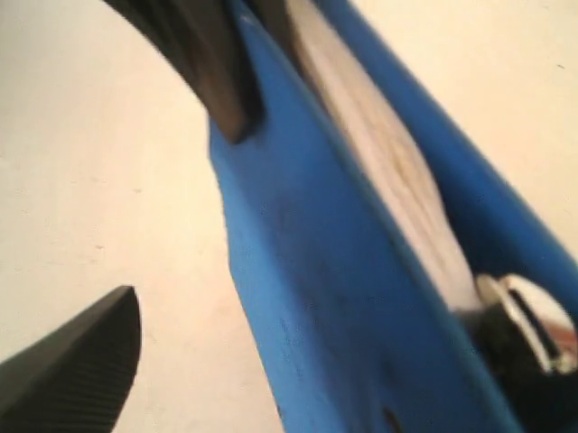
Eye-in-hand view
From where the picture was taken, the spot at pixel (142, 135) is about 38.8 cm away.
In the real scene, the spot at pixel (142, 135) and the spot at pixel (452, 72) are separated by 25.8 cm, point to point.
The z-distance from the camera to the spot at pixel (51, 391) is 7.4 cm.
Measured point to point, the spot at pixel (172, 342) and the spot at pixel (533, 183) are 23.4 cm apart.
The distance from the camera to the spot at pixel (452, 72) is 33.4 cm.
